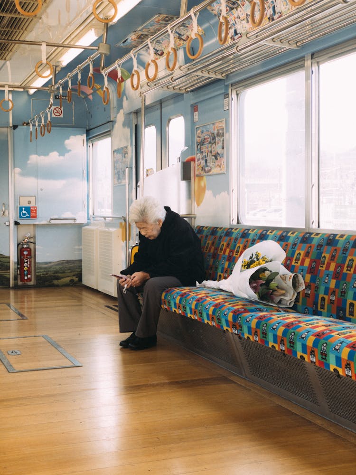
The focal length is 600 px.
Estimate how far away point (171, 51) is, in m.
3.969
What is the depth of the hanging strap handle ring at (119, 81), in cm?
461.7
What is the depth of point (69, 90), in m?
5.553
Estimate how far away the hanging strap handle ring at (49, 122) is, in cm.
730.5
